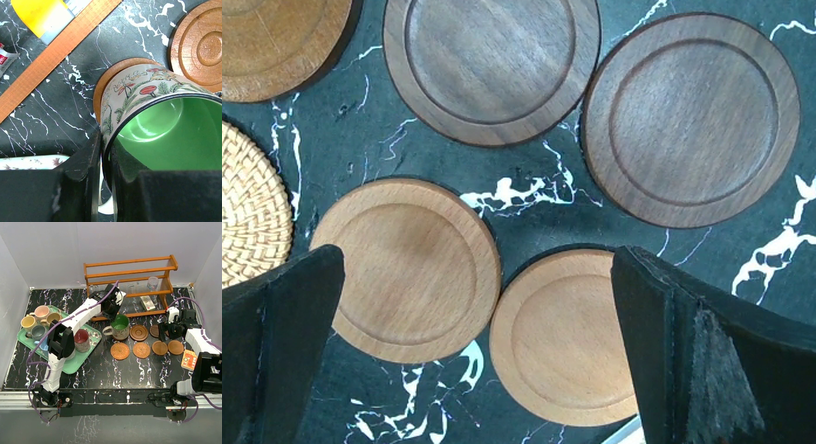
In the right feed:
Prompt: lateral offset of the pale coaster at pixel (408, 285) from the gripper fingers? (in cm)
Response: left 3

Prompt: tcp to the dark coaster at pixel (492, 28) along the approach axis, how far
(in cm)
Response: 9

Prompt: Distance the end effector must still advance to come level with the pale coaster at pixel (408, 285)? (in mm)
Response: 25

